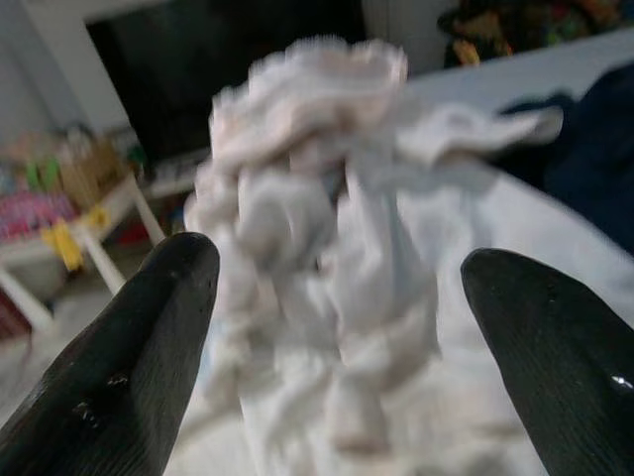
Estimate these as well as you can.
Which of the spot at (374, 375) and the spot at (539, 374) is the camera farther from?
The spot at (374, 375)
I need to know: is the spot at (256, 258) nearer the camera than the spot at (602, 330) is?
No
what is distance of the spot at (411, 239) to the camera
~18.3 cm
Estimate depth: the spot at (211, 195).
~20.9 cm
